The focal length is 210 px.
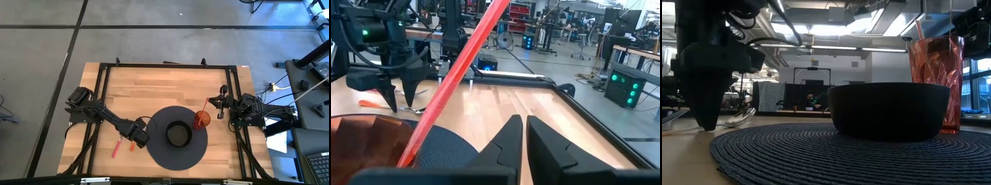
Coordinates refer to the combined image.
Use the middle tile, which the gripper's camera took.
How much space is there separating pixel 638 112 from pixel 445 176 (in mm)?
3621

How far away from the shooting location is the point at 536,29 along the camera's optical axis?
471.3 cm

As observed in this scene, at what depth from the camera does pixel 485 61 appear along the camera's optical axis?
8.966ft

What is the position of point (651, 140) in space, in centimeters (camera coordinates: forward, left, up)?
(235.1, -181.2, -55.9)

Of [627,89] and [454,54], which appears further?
[627,89]

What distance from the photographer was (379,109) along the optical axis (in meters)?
0.532

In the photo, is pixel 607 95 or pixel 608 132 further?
pixel 607 95

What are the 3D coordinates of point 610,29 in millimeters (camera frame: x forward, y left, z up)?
(3804, -2136, 1158)

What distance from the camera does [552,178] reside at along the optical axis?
0.067 meters

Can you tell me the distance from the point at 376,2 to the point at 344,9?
55 mm

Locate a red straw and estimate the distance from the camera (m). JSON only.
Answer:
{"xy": [464, 61], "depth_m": 0.096}

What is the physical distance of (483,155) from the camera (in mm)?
65

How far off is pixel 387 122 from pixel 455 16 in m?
0.524

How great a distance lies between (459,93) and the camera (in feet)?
2.198

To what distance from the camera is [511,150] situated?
0.221 ft

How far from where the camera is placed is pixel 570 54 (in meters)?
4.848

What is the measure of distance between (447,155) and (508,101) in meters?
0.328

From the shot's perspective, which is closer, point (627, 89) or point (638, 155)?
point (638, 155)
